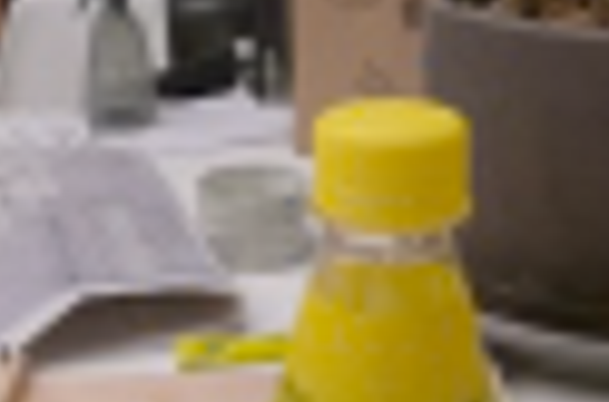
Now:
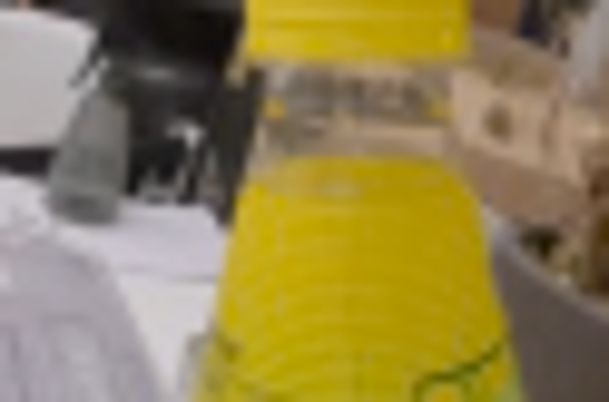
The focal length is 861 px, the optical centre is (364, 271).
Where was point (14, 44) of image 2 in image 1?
[54, 14]
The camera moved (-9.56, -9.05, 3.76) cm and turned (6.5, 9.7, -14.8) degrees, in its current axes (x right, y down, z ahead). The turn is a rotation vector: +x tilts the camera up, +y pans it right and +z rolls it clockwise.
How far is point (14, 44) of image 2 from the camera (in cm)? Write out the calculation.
In image 1: (54, 14)
Lens distortion: too large to triangulate
Depth ≈ 161.1 cm
